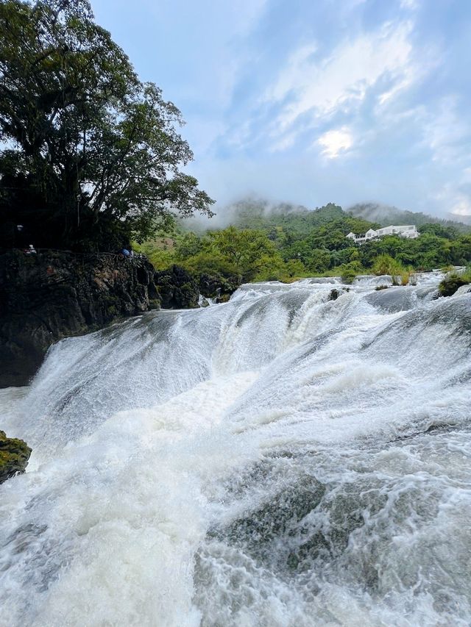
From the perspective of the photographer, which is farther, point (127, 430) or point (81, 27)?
point (81, 27)

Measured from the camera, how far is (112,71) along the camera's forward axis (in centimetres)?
1079

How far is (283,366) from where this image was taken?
600 cm

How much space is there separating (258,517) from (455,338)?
347 centimetres

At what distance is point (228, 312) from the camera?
9.73 meters

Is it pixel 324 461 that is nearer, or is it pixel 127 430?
pixel 324 461

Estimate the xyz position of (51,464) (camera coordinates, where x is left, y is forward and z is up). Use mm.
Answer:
(2829, 4828, -2326)

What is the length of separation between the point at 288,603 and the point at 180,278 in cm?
1596

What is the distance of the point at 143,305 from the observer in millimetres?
14117

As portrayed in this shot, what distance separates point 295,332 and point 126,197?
960cm

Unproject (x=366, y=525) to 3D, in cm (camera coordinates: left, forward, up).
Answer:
(-88, 212, -143)

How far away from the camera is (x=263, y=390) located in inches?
209

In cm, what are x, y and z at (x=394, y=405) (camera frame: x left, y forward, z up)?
(-173, 342, -100)

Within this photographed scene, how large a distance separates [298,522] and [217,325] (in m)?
6.89

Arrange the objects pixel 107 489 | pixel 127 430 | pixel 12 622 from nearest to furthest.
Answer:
pixel 12 622 < pixel 107 489 < pixel 127 430

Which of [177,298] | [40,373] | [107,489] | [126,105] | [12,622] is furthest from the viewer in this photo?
[177,298]

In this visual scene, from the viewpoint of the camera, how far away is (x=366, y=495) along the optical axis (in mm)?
2316

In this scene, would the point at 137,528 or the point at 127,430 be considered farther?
the point at 127,430

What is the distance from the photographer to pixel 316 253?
35.7 m

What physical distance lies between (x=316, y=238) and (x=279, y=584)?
4665cm

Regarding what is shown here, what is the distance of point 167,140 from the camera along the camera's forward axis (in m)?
12.6

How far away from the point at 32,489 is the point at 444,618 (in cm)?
463

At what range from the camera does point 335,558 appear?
2.05 m
